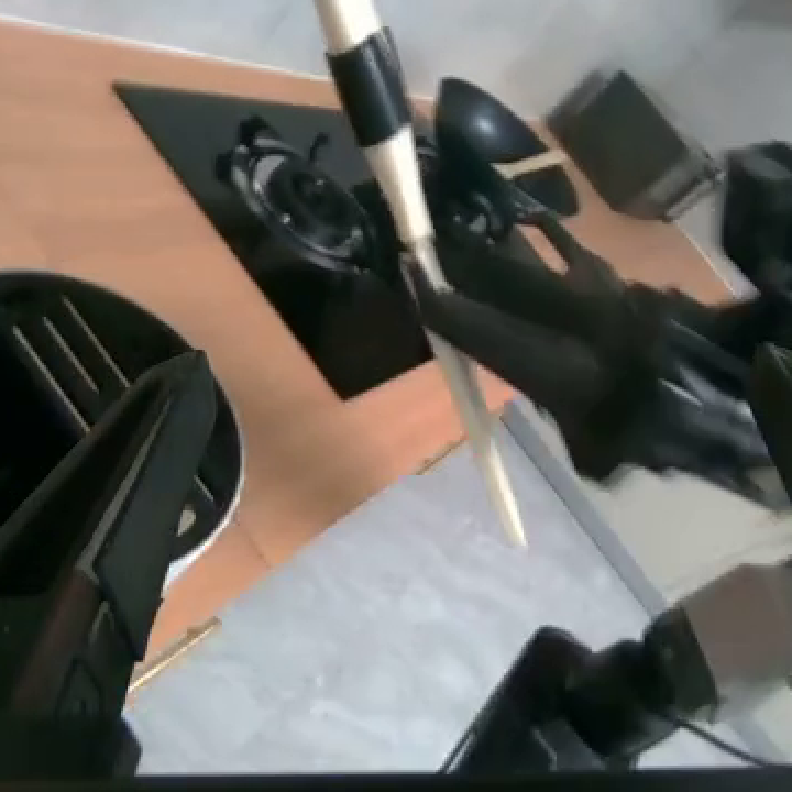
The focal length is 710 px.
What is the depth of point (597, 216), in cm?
163.7
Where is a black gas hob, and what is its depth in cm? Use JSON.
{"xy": [324, 262], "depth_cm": 86.0}
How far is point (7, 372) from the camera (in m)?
0.267
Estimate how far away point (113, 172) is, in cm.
67.5
